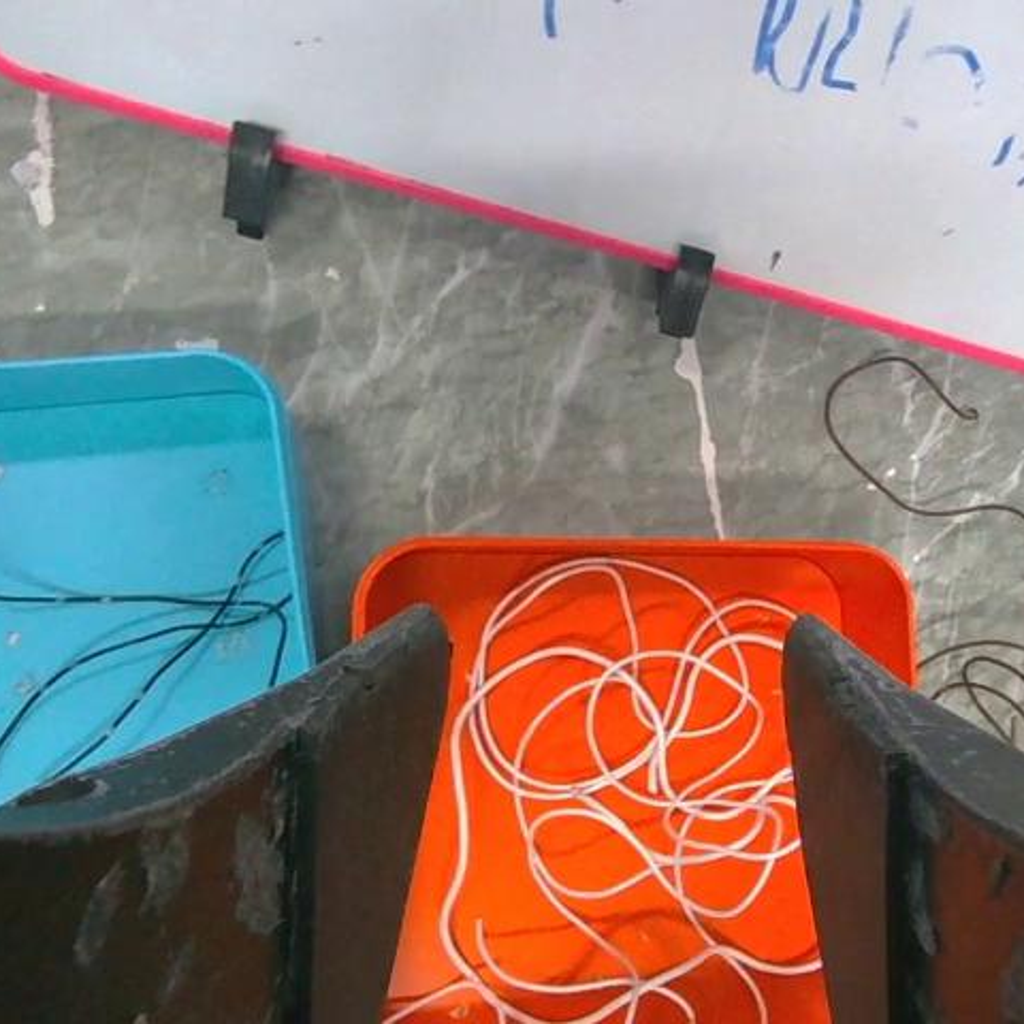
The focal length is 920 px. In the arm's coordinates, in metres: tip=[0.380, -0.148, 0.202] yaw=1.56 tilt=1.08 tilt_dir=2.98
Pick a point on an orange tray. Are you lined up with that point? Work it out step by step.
Orange tray: pixel (837, 581)
Spot straight below the gripper: (485, 653)
Offset right in the picture ≈ 0.134 m
Offset up in the picture ≈ 0.030 m
Picture right, in the arm's axes = (cos(yaw), sin(yaw)) = (cos(1.56), sin(1.56)) = (0.011, 1.000)
Picture up, in the arm's axes = (-sin(yaw), cos(yaw)) = (-1.000, 0.011)
Move = offset right · picture right + offset up · picture up = 0.134 · (0.011, 1.000) + 0.030 · (-1.000, 0.011) = (-0.029, 0.134) m
Goal = tip + move = (0.380, -0.148) + (-0.029, 0.134) = (0.351, -0.014) m
Length of the move = √((-0.029)² + 0.134²) = 0.137 m
Lined up (within 0.02 m)? 0.137 ≥ 0.02, so no
